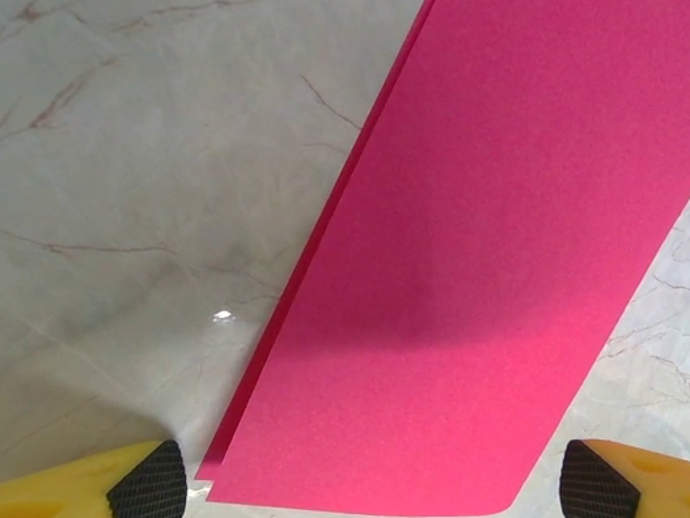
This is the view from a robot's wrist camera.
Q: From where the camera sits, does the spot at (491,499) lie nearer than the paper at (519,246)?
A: nope
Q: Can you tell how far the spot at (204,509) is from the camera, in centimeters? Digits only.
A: 10.1
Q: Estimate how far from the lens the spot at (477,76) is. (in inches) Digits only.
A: 3.6
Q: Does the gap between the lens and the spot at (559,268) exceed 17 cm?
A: nope
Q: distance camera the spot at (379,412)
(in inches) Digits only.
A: 4.4
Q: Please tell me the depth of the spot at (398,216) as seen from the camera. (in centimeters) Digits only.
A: 9.5
